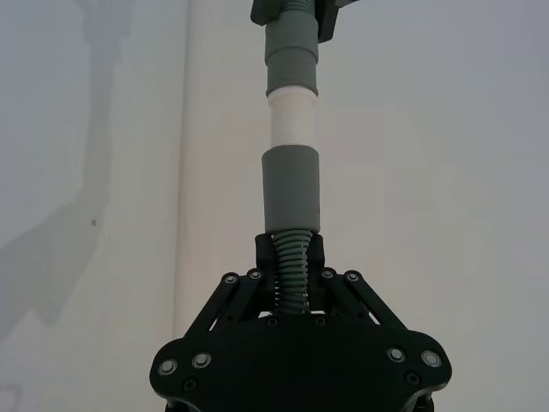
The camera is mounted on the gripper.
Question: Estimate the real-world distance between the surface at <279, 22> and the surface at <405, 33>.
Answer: ~39.1 cm

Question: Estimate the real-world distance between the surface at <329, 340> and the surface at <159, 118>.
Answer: ~29.1 cm

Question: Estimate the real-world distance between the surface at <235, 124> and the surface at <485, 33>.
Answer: ~38.2 cm

